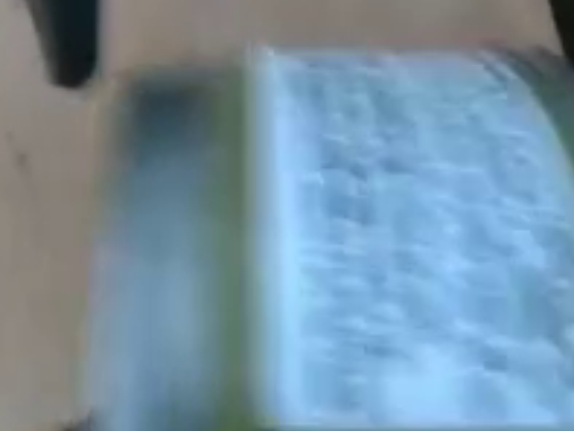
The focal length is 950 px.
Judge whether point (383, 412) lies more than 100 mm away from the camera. no
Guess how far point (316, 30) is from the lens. That's 175 mm.
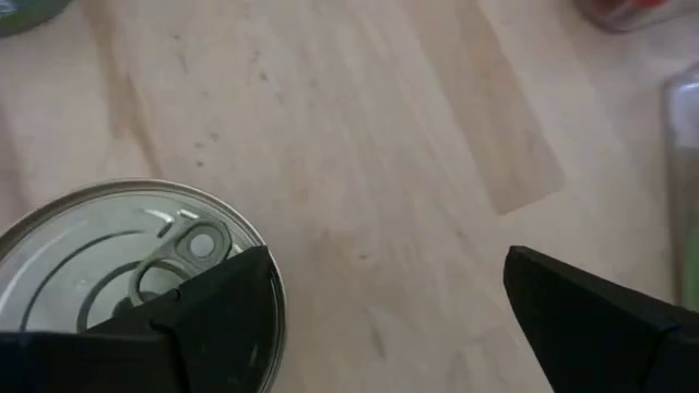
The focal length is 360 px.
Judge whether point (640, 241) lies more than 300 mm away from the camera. no
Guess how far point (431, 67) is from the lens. That's 182 mm.
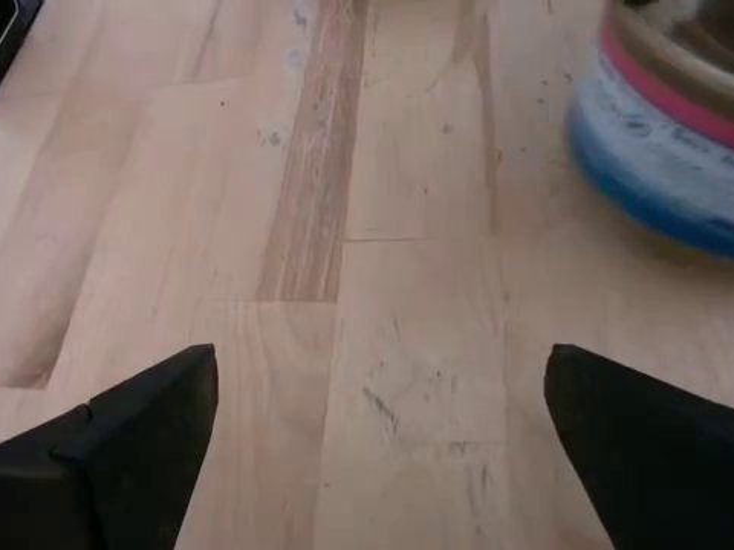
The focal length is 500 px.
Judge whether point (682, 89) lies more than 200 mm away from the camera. no
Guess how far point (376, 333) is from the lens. That's 140 mm.
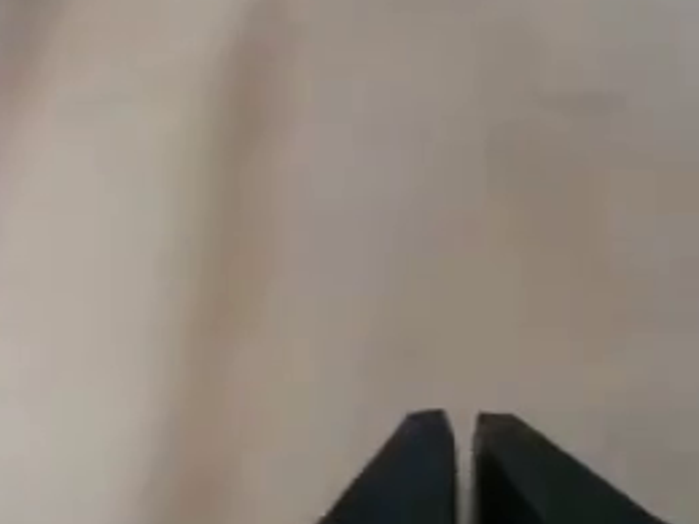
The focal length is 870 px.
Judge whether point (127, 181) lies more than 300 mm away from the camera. no
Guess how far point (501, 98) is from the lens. That's 142 mm.
